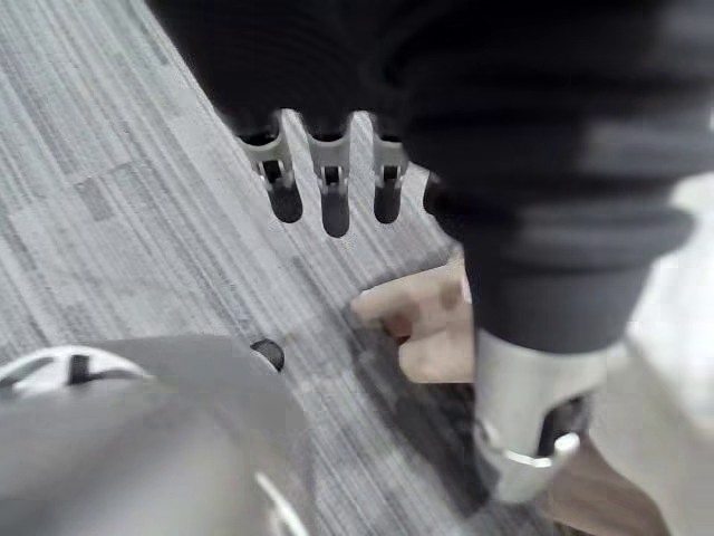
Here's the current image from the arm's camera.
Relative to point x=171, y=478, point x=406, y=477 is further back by 43.5 cm.
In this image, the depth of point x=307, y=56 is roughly 6.1 cm.
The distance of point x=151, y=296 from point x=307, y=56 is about 54.2 cm.
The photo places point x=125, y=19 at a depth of 57.7 cm.
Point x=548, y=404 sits 7.4 cm from the camera.
